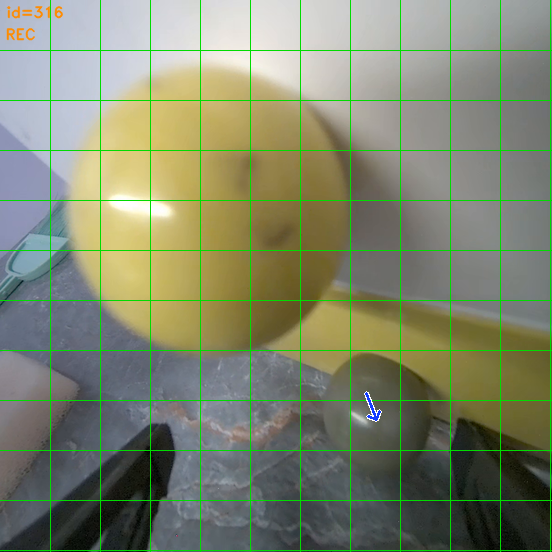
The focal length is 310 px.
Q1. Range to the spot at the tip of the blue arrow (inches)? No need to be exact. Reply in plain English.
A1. I'd estimate 3 inches.

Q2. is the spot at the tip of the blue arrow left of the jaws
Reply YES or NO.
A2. NO

